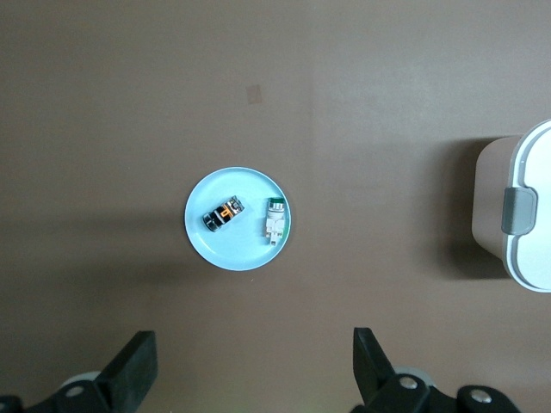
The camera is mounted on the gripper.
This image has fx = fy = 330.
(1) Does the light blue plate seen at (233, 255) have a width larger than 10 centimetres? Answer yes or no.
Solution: Yes.
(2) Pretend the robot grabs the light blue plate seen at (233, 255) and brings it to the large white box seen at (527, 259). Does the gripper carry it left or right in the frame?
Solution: Right.
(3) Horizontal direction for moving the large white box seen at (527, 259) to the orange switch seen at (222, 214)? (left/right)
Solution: Left.
